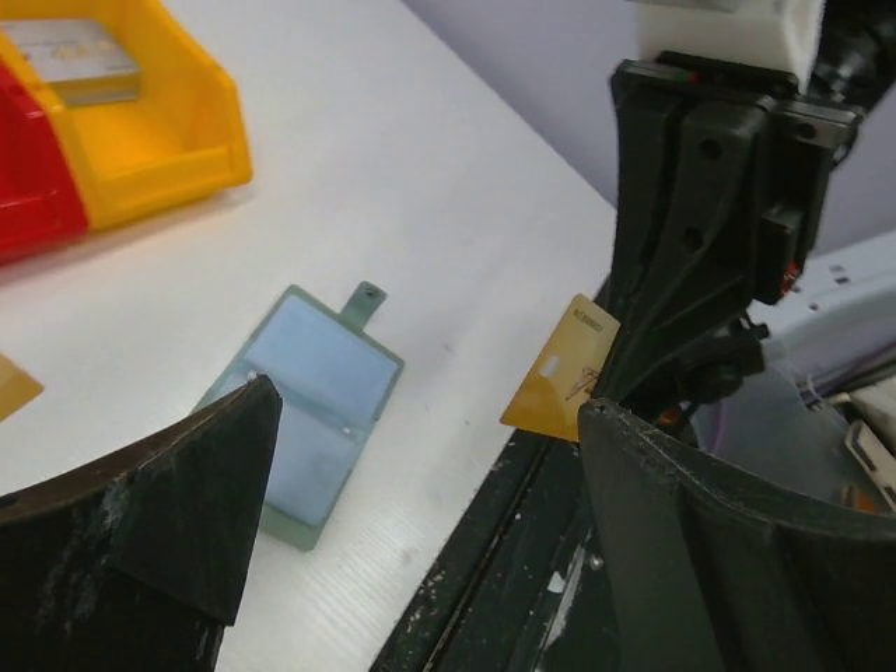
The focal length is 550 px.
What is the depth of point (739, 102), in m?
0.169
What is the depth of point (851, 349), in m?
0.702
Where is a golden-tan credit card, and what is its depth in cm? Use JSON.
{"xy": [563, 370], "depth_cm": 20.5}
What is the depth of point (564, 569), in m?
0.412
